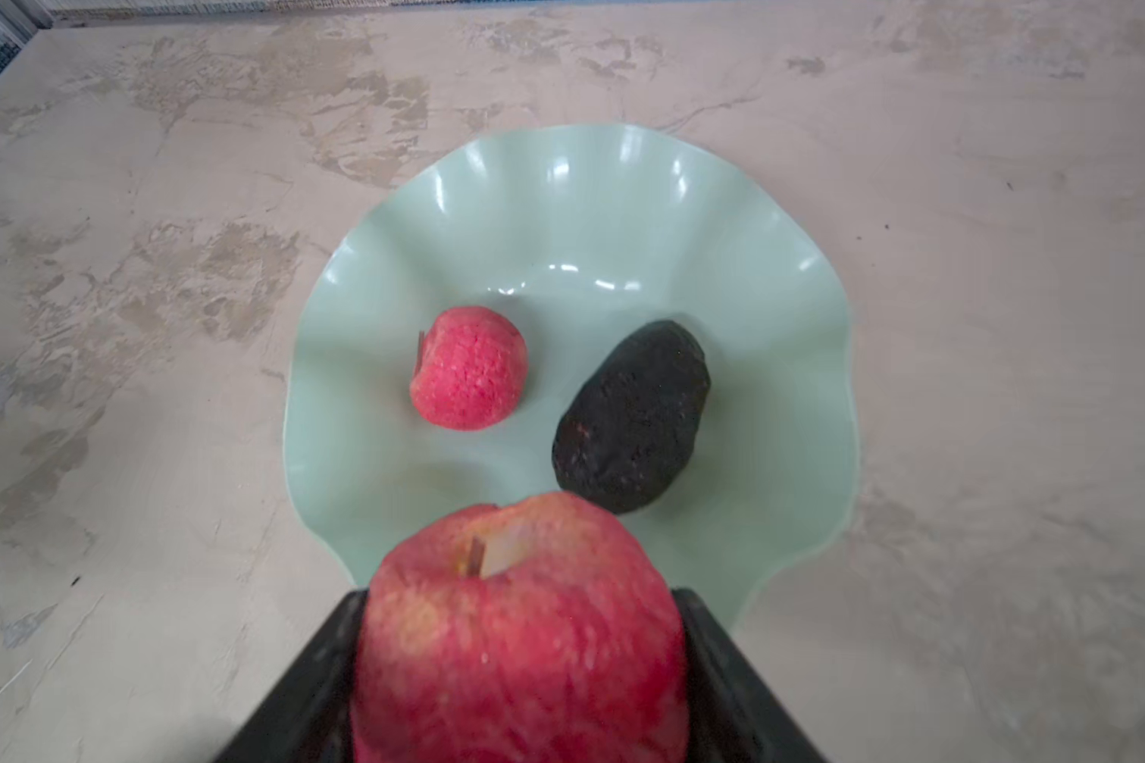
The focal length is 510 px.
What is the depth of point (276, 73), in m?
0.429
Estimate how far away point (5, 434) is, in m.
0.310
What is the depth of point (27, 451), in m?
0.301
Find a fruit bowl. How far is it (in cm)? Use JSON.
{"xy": [595, 230], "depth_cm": 26.9}
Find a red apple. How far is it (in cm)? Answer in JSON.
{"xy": [520, 650], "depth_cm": 7.1}
